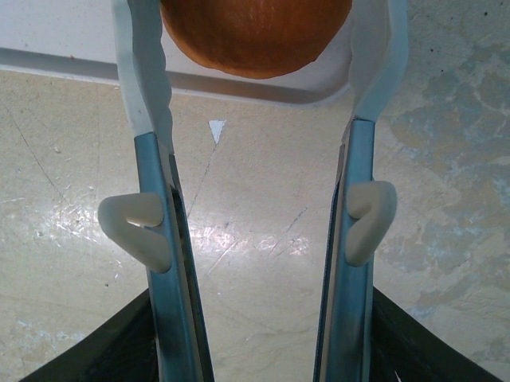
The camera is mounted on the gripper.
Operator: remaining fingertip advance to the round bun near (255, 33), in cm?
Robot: Approximately 6.2 centimetres
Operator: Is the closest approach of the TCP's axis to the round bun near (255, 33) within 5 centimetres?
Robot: No
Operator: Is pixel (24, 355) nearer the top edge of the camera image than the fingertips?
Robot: No
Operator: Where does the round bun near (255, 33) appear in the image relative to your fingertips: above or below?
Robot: Above
